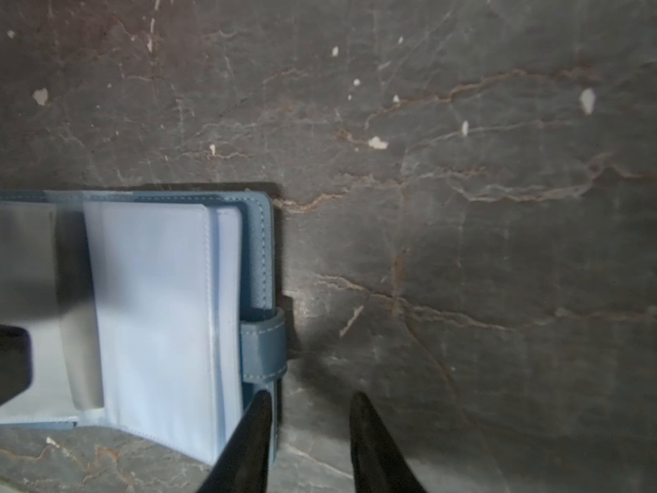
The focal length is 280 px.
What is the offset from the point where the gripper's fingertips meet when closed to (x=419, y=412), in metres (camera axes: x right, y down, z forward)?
(0.040, 0.007, 0.010)

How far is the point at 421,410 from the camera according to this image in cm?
10.4

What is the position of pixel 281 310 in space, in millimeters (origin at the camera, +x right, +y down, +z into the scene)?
(-18, 23, 104)

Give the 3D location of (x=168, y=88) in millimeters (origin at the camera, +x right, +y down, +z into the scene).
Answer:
(-62, -57, 102)

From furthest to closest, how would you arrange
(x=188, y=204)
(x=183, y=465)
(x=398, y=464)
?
(x=183, y=465)
(x=188, y=204)
(x=398, y=464)

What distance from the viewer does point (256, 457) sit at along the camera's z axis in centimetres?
7.0

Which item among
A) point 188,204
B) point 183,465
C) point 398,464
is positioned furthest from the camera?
point 183,465

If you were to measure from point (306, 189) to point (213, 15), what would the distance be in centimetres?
6.7

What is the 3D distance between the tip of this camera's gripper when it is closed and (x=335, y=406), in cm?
2.0

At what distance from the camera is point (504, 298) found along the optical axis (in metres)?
0.095

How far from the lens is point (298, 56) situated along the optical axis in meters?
0.094

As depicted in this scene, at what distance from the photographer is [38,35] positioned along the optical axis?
10.8cm

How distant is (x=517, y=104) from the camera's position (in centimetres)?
8.7

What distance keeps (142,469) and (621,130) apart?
225 mm

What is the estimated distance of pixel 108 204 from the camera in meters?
0.102

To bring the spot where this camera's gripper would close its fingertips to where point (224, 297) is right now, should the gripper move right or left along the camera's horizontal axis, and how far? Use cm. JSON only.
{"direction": "left", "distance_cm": 2.9}

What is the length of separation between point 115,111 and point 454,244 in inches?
5.47

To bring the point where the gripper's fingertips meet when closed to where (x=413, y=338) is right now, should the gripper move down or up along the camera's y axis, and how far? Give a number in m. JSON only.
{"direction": "up", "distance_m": 0.020}

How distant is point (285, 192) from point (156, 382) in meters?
0.088

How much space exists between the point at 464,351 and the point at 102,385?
15.0cm

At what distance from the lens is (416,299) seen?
99 mm

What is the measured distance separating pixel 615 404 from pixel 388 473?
84 mm

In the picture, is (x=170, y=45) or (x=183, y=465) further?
(x=183, y=465)

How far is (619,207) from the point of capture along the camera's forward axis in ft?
0.284

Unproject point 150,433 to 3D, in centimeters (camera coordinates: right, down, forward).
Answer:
(-7.5, 7.4, 11.2)

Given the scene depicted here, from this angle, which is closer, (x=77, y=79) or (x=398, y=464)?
(x=398, y=464)

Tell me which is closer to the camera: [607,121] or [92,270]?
[607,121]
